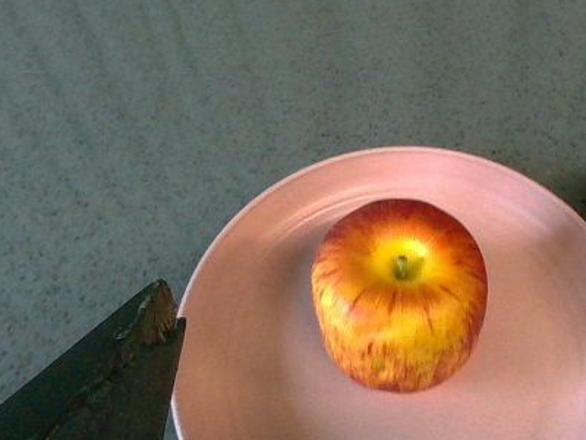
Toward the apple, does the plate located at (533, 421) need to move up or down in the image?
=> up
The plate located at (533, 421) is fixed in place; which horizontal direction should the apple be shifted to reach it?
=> right
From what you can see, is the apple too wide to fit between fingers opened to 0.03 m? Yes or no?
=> yes
